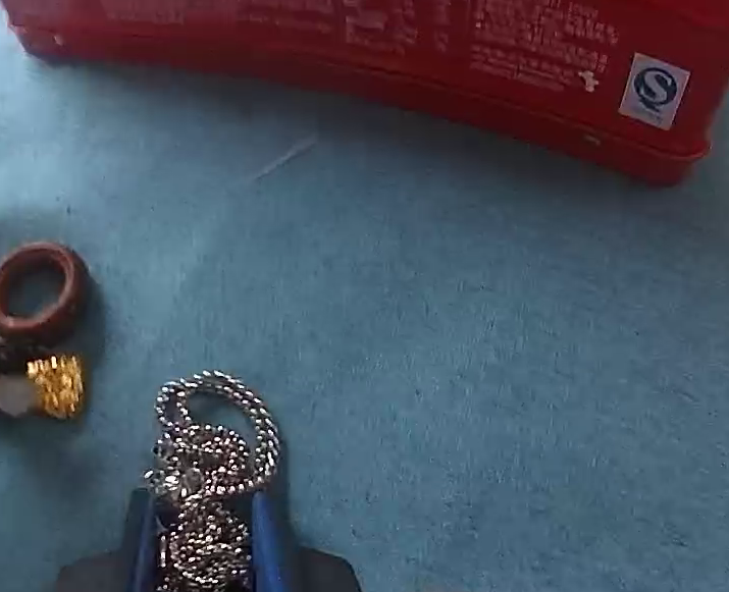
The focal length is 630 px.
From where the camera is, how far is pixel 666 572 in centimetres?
11.5

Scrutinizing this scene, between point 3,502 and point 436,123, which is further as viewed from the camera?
point 436,123

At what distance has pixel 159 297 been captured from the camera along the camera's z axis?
0.15 metres

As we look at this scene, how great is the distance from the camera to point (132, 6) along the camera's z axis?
0.18 metres

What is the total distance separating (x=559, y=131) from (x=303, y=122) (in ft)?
0.24

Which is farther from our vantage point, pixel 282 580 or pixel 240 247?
pixel 240 247

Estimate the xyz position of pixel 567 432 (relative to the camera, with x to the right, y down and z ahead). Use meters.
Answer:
(0.046, 0.028, 0.131)

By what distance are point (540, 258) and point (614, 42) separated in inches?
2.27

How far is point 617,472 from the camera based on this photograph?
0.13 m

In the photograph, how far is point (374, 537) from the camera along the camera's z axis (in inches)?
4.72

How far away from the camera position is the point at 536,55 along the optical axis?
0.15m

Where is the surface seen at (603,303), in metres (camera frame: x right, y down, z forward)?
(0.060, 0.001, 0.148)

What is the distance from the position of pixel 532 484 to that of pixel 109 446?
3.68 inches

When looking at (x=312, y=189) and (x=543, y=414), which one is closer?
(x=543, y=414)

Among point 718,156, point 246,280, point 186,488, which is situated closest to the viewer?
point 186,488

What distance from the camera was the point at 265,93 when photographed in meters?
0.19

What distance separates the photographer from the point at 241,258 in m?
0.15

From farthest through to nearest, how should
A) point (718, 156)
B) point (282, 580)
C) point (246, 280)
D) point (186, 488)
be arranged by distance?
point (718, 156) → point (246, 280) → point (186, 488) → point (282, 580)

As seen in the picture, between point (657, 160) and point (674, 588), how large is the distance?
4.30 inches

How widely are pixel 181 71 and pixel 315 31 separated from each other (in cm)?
5.4

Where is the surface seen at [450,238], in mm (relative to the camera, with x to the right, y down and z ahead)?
(22, -14, 157)

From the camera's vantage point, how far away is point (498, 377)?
138 millimetres

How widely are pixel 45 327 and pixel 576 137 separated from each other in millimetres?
149
